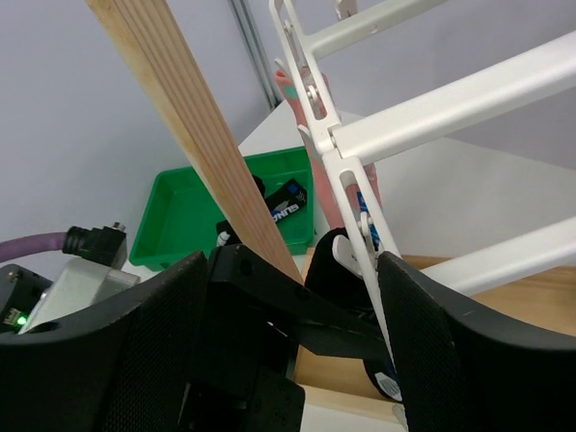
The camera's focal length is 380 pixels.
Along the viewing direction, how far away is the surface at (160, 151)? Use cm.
Around 87.4 cm.
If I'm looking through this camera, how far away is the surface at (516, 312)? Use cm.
Around 53.1 cm.
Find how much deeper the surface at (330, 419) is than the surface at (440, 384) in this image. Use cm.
Around 44.1 cm.
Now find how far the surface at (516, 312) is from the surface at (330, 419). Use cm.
Around 30.6 cm.
